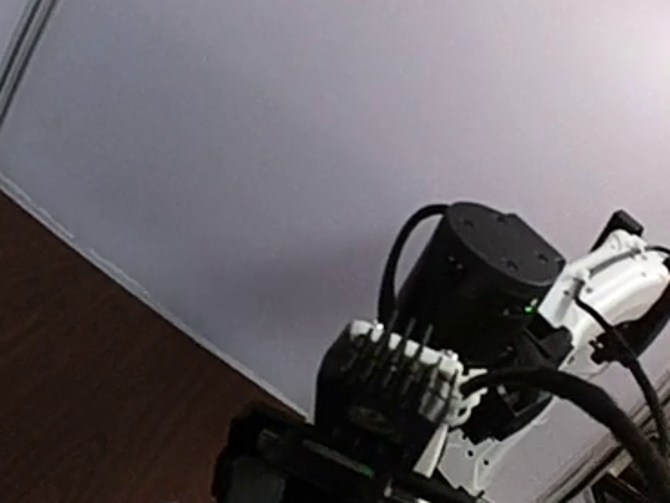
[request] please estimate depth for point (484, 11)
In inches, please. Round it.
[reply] Looks like 26 in.
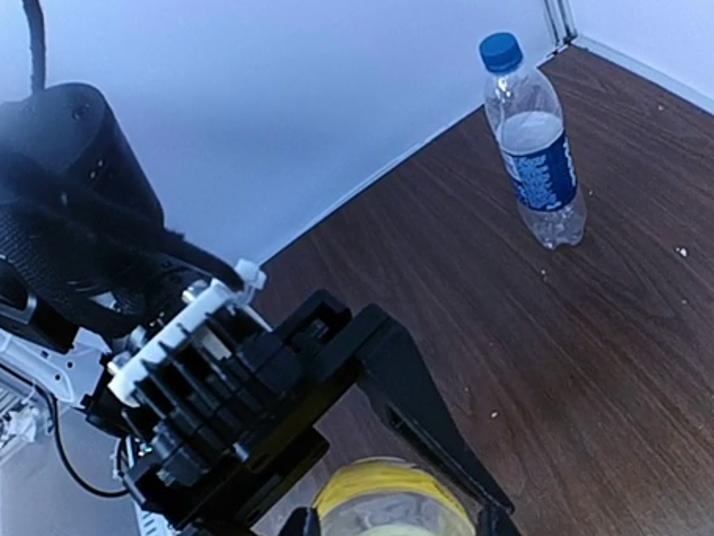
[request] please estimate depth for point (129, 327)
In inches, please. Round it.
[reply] Looks like 8 in.
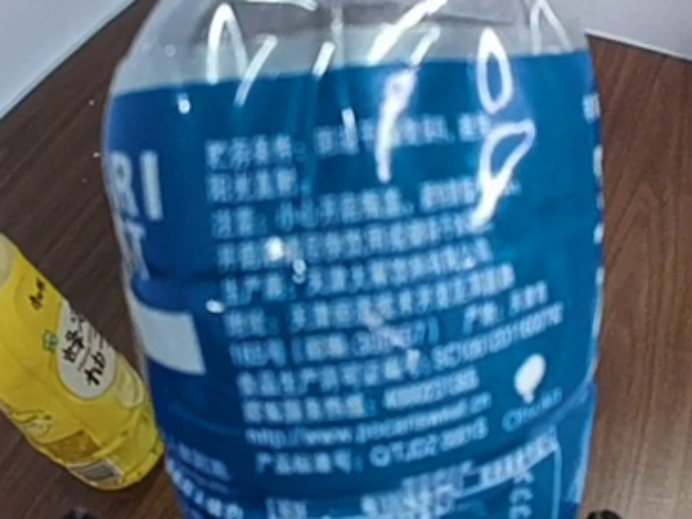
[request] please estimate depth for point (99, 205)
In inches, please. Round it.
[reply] Looks like 20 in.
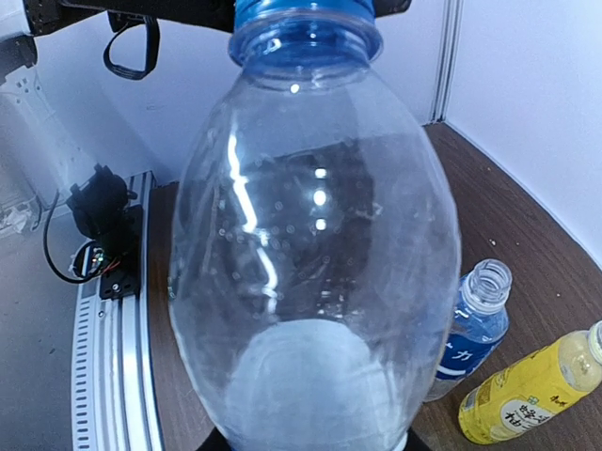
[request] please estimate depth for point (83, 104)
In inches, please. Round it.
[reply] Looks like 18 in.
